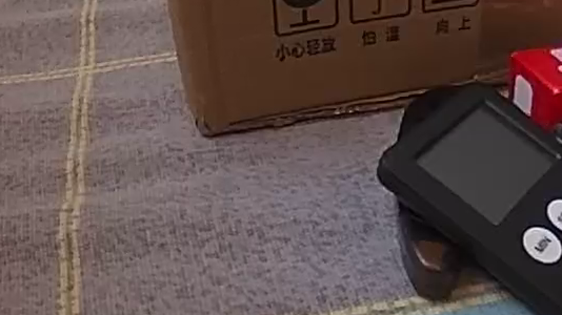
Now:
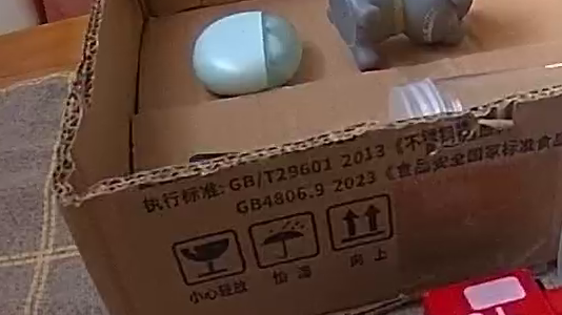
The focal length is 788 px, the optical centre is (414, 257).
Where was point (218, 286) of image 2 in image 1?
[307, 40]
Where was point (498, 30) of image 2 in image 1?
out of view
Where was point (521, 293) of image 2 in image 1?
out of view
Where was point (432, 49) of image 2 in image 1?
out of view
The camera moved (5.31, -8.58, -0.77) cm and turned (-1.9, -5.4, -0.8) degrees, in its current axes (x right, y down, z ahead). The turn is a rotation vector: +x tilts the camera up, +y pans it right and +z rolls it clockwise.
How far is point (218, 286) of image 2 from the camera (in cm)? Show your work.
Match in image 1: (307, 40)
Lens distortion: too large to triangulate
Estimated depth ≈ 24.7 cm
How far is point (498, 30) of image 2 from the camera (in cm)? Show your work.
Match in image 1: out of view, so can't triangulate
Estimated depth ≈ 39.1 cm
